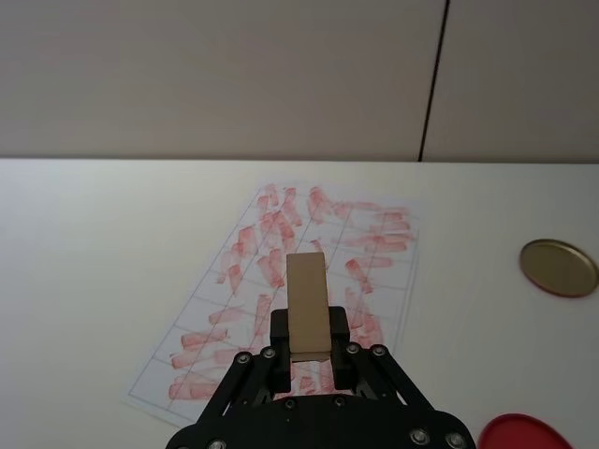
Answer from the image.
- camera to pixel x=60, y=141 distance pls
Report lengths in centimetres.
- 54.8 centimetres
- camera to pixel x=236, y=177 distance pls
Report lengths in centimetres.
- 46.1 centimetres
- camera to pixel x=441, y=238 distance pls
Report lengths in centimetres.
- 37.3 centimetres
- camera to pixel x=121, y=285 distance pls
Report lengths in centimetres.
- 36.5 centimetres
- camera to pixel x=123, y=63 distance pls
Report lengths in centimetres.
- 44.5 centimetres
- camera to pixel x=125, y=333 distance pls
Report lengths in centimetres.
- 32.9 centimetres
